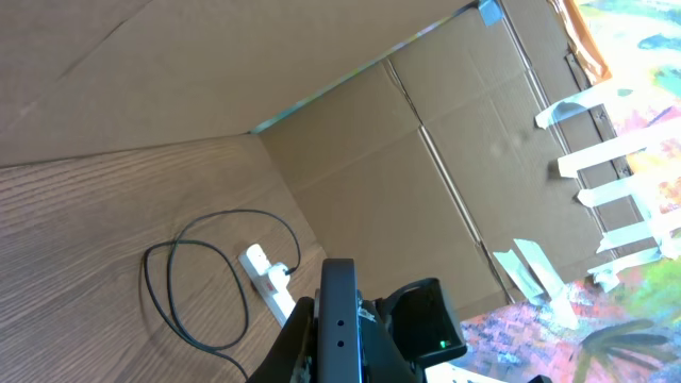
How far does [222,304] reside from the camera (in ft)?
1.968

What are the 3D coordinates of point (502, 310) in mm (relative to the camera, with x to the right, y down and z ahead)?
(490, 359, 1044)

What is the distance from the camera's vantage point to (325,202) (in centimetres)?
106.7

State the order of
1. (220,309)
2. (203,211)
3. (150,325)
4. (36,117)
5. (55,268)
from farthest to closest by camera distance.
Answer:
(203,211) → (220,309) → (150,325) → (55,268) → (36,117)

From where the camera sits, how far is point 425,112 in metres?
0.953

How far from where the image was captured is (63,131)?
1.294ft

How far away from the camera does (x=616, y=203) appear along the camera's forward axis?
912 millimetres

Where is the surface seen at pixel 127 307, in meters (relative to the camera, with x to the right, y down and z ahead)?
(-0.278, 0.151, 0.445)

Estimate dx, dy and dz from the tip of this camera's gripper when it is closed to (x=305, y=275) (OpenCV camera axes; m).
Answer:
(-0.093, 0.187, 0.824)

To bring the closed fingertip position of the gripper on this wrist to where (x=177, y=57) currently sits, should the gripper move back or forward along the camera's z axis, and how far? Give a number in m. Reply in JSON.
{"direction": "forward", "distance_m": 0.288}

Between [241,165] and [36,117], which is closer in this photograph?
[36,117]

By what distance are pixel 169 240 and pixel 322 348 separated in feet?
1.842

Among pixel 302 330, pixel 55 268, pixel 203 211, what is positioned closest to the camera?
pixel 302 330

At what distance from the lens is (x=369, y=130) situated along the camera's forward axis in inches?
39.05

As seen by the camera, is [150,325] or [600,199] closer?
[150,325]

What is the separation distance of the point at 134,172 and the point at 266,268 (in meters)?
0.306

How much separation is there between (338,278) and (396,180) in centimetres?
93.3

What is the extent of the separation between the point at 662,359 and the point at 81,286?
140.7cm

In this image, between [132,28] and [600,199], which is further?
[600,199]

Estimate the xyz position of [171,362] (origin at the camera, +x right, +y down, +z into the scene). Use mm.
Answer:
(-230, 231, 466)

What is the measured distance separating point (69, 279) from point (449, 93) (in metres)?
0.887

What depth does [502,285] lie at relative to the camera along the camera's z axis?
1.015 metres

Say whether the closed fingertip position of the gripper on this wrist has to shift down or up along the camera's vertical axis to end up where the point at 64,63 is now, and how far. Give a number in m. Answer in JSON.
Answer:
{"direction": "up", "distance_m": 0.143}

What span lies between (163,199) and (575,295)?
1.096 metres

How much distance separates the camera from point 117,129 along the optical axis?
47.0 cm

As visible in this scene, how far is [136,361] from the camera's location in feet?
1.394

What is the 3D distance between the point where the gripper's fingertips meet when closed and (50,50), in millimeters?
322
